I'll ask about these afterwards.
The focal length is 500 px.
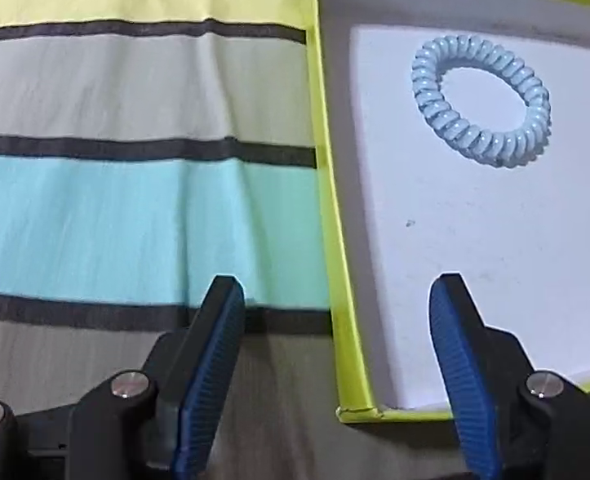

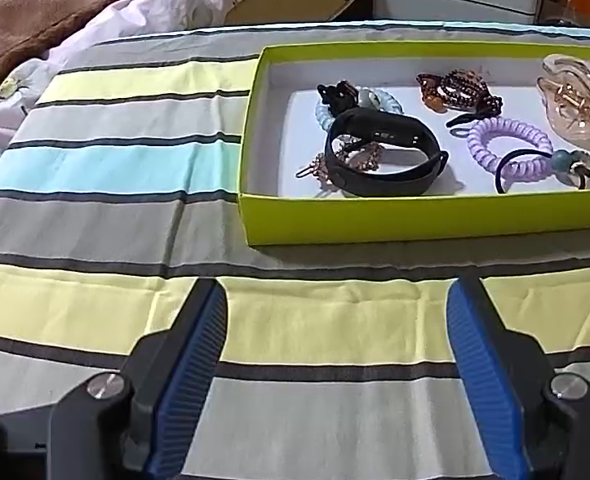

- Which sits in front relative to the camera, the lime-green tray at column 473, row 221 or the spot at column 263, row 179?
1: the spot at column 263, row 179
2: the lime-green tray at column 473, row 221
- 2
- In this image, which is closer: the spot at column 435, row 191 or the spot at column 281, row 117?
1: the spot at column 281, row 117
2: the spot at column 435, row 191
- 2
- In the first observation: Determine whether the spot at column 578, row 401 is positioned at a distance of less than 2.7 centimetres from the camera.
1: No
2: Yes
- 1
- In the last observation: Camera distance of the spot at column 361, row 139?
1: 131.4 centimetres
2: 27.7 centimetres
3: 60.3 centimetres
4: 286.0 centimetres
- 2
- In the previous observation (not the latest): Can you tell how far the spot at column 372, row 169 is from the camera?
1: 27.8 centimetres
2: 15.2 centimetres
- 2
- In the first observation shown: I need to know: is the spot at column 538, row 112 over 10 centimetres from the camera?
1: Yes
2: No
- 1
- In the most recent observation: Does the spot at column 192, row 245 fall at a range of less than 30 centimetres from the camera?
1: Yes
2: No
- 1
